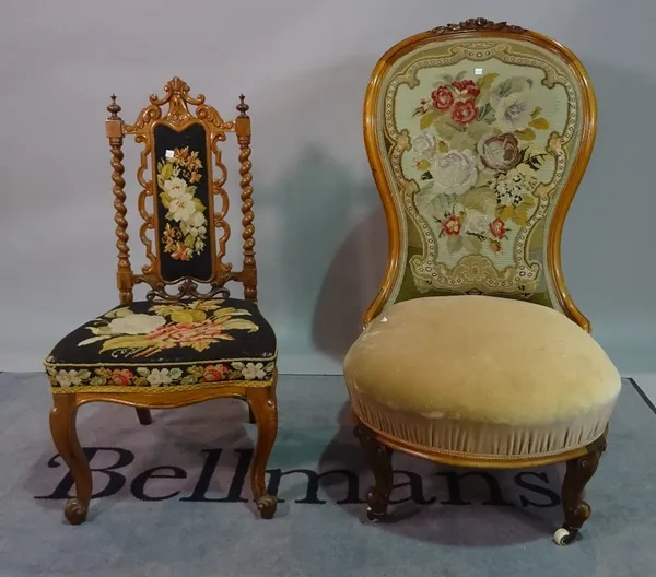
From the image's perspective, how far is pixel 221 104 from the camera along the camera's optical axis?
7.79 feet

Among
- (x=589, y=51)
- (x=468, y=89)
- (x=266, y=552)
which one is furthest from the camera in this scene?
(x=589, y=51)

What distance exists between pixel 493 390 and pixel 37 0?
2.05 meters

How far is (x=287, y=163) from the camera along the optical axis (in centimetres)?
243

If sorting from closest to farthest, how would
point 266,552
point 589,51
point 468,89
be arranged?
point 266,552, point 468,89, point 589,51

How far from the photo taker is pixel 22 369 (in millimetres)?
2477

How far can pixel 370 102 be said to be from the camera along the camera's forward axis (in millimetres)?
1791

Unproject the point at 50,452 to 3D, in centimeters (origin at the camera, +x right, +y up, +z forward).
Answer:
(-78, -46, 190)

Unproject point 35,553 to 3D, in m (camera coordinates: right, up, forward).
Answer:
(-0.64, -0.58, 1.48)

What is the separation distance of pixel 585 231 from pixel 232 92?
1.36 meters

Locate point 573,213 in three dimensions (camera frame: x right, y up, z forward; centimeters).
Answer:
(88, 27, 243)

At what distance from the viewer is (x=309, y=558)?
147cm

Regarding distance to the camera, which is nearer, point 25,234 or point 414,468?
point 414,468

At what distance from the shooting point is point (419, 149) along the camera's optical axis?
1805 millimetres

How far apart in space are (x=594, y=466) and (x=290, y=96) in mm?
1561

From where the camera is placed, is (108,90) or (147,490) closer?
(147,490)

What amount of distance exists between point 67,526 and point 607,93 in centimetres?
211

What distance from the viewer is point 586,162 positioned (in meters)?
1.76

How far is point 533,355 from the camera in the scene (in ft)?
4.58

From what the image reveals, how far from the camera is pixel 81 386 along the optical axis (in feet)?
4.92

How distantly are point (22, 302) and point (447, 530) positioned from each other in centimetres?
194

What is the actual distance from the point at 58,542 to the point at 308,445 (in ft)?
2.32

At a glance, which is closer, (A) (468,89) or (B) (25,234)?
(A) (468,89)
